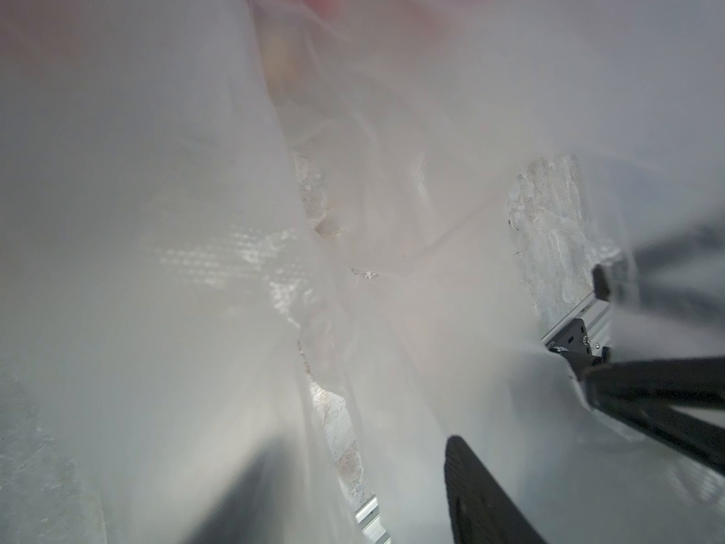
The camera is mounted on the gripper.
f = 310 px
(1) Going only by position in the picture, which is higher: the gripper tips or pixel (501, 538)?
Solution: the gripper tips
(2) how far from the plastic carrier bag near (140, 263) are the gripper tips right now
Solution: 22.2cm
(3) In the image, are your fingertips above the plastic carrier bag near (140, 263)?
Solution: no
